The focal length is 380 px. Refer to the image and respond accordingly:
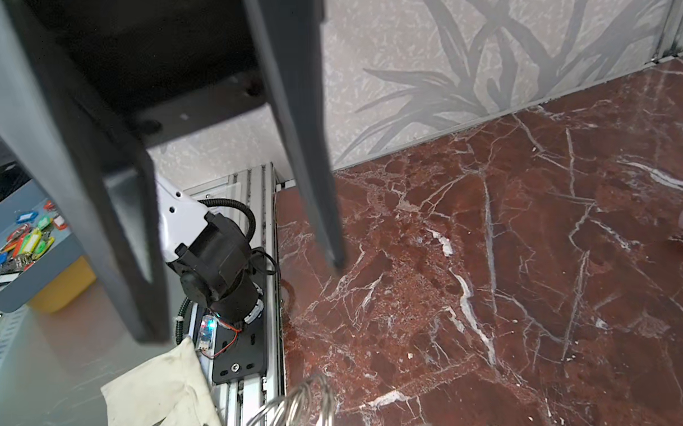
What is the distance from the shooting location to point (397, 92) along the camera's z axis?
0.71m

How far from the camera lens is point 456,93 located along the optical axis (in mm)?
732

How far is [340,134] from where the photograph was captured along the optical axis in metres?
0.75

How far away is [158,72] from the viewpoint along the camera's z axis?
12.4 centimetres

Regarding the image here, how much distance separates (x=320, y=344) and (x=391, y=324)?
0.09m

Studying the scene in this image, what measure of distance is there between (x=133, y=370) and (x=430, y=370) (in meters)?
0.39

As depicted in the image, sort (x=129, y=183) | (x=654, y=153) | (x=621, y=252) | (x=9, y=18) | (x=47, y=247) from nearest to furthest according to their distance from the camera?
(x=9, y=18), (x=129, y=183), (x=621, y=252), (x=654, y=153), (x=47, y=247)

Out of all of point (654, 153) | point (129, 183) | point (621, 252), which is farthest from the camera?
point (654, 153)

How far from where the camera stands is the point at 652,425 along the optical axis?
33.1cm

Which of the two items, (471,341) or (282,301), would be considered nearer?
(471,341)

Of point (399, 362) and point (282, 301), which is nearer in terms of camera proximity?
point (399, 362)

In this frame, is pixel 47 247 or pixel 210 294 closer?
pixel 210 294

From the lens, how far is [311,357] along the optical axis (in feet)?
1.47

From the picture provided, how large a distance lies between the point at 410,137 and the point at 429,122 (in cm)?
4.3

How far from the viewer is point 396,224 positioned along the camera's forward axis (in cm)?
56.4

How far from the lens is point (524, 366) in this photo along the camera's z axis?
387 mm

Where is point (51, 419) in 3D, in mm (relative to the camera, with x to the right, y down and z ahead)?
(-390, 260, 466)

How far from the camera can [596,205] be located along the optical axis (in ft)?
1.65

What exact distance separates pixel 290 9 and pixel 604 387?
42.3 centimetres

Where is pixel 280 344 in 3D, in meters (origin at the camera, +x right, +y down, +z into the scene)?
(-0.080, 0.160, 0.473)

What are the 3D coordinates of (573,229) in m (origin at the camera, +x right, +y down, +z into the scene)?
(0.285, 0.021, 0.487)

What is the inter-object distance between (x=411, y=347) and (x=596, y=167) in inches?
13.97

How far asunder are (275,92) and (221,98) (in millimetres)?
55
